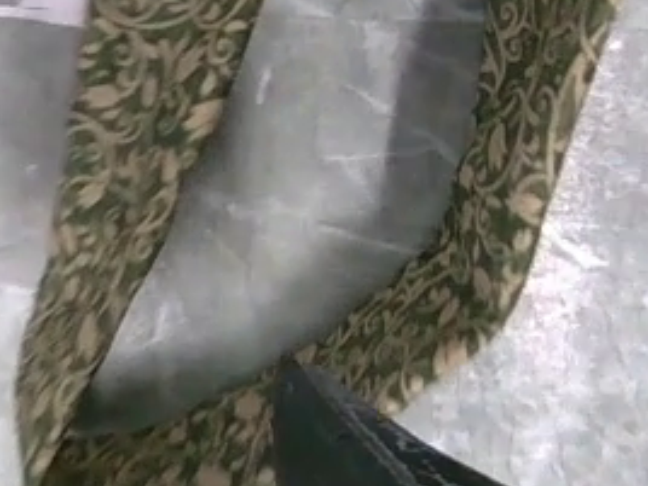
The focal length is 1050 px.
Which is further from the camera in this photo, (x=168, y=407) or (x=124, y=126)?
(x=168, y=407)

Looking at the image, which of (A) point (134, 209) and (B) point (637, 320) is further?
(B) point (637, 320)

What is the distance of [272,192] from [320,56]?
0.081 feet

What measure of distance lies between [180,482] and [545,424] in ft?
0.226

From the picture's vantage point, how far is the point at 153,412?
200mm

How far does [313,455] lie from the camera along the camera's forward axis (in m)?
0.124

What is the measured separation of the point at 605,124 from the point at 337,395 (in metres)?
0.084

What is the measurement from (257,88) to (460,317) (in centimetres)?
5.3

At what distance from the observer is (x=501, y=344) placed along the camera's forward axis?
0.201 m

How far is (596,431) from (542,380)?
0.015 metres

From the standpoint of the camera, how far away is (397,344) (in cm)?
19.2

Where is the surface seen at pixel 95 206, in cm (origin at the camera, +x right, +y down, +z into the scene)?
(-3.9, -0.6, 17.7)

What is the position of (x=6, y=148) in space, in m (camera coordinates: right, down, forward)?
(-0.056, -0.017, 0.179)

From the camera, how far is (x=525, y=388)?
0.204m

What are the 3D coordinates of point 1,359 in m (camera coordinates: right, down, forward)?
(-0.061, 0.022, 0.193)

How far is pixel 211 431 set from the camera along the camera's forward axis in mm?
196

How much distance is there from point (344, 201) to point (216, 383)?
4.2 centimetres

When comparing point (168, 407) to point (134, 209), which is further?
point (168, 407)

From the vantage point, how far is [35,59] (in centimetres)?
17.4

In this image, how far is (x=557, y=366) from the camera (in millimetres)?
203

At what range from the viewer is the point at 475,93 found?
184 mm
